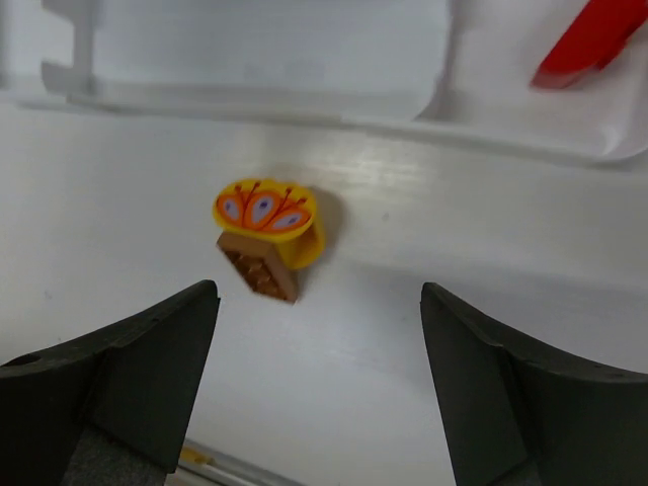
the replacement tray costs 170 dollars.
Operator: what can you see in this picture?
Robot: a small yellow piece with an orange pattern, a brown block, a white tray with a red object in it, and two dark gripper fingers.
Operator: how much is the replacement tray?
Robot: 170 dollars
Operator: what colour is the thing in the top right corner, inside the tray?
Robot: red
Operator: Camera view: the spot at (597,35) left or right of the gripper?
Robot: Right
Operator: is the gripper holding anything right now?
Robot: no, the gripper is open and isn't holding anything.
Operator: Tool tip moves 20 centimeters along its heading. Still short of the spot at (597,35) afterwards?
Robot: No
